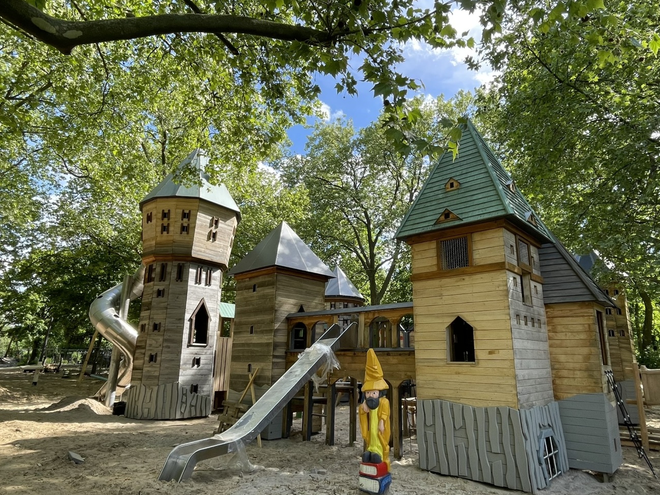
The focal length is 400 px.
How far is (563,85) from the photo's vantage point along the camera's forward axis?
42.5 ft

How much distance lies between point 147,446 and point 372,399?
24.6 ft

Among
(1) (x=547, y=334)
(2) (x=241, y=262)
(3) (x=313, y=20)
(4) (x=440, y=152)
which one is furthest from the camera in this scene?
(2) (x=241, y=262)

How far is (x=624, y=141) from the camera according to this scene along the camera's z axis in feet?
37.3

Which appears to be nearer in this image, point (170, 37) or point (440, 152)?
point (440, 152)

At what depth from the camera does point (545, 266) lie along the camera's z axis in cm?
1130

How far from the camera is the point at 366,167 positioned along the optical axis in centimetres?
2964

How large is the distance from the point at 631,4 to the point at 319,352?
13701 millimetres

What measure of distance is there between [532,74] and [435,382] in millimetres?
11575

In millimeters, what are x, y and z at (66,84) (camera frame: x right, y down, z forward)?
(-8829, -5480, 13842)

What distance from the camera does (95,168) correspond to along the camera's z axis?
70.4 ft

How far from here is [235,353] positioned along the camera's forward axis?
14785 mm

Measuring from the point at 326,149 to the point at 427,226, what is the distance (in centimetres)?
2107

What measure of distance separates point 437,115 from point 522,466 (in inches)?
977

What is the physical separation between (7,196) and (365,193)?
21.4m

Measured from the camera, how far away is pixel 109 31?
5.21m

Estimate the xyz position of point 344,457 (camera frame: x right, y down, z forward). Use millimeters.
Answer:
(432, 5880, 10958)

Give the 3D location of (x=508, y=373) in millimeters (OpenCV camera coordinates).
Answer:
(4044, 2849, 8713)

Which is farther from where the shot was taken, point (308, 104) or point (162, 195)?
point (162, 195)

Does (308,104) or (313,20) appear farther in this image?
(308,104)

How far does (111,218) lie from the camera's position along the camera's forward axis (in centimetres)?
2601

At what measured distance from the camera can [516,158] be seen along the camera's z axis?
16338 mm

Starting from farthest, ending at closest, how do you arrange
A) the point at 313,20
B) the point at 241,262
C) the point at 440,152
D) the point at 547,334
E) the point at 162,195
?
the point at 162,195 > the point at 241,262 > the point at 547,334 > the point at 313,20 > the point at 440,152
